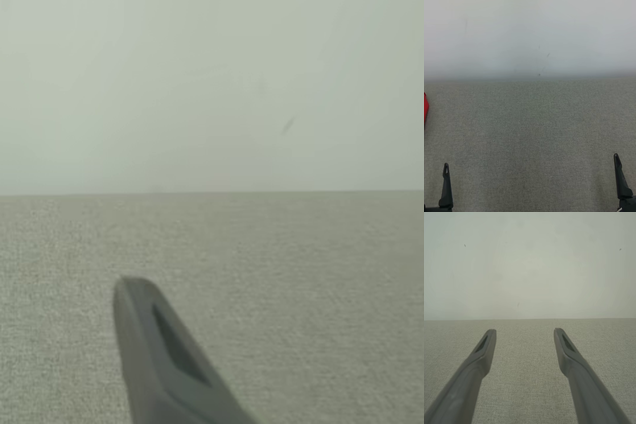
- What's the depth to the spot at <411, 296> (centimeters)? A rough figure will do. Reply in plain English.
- It's about 39 cm away.
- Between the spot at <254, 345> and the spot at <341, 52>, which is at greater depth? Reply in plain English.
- The spot at <341, 52> sits farther back.
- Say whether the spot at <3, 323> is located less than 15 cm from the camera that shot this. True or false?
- False.
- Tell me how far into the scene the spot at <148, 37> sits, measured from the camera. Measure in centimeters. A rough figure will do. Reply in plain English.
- It's roughly 60 cm from the lens.
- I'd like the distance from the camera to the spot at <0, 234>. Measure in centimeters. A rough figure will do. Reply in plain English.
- About 40 cm.
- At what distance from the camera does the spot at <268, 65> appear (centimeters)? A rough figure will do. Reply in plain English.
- Around 65 cm.
